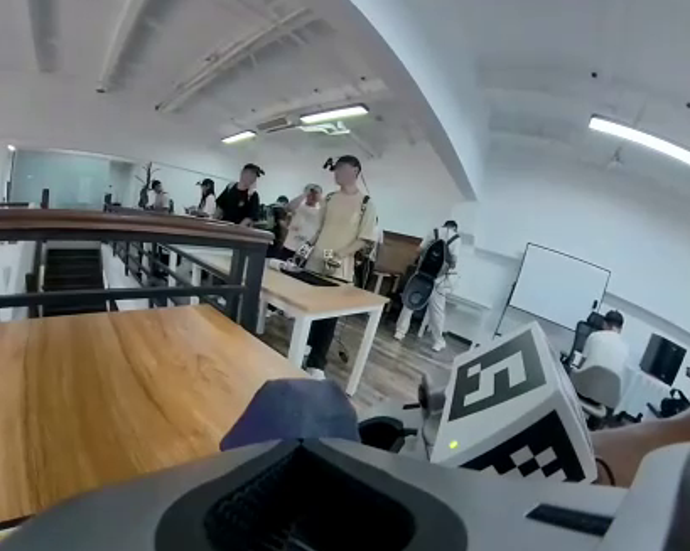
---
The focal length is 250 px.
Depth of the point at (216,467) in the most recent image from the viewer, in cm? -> 6.3 cm
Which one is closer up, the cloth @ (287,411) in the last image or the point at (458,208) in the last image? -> the cloth @ (287,411) in the last image
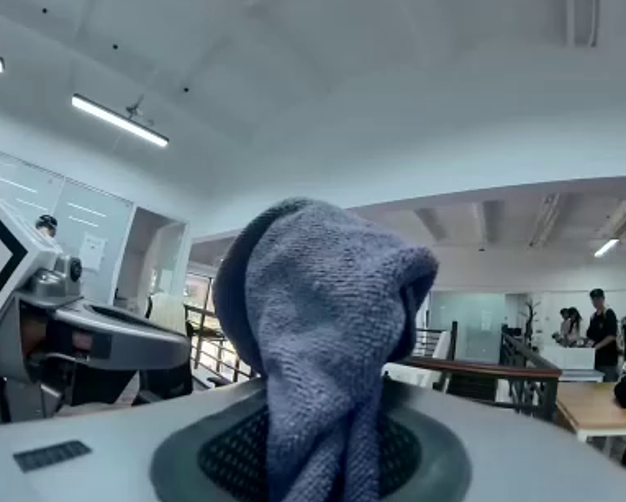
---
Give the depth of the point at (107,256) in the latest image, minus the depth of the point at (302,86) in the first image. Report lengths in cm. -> -55.7 cm
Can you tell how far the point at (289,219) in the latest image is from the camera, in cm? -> 10.1 cm
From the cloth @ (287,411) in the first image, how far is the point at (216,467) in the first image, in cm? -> 9.3 cm
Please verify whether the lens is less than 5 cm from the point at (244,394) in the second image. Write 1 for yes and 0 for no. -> 0
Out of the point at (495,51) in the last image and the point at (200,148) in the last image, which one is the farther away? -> the point at (200,148) in the last image
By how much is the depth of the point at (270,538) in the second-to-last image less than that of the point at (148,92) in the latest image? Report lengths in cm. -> 255.7 cm
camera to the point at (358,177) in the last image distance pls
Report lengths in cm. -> 216.1 cm
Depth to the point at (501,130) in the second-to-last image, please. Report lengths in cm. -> 339.7 cm
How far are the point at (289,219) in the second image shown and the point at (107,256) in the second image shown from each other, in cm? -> 410.6 cm
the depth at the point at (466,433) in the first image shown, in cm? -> 9.6 cm
